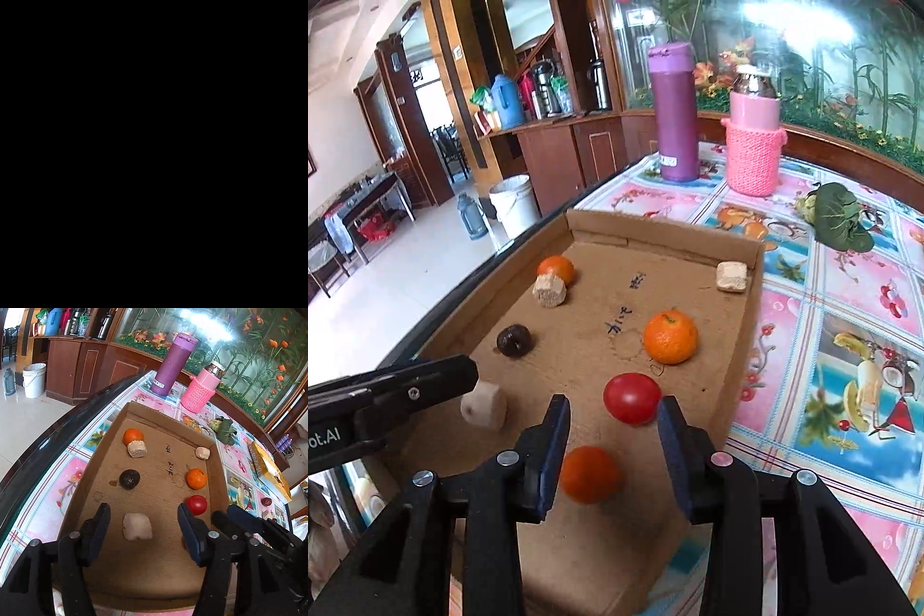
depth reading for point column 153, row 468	228 millimetres
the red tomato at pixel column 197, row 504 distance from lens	191 millimetres
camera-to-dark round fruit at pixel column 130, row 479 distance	177 millimetres
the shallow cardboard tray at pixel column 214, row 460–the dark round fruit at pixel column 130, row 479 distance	190 millimetres
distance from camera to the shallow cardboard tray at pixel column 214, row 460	285 millimetres
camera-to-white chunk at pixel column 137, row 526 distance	141 millimetres
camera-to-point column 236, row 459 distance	397 millimetres
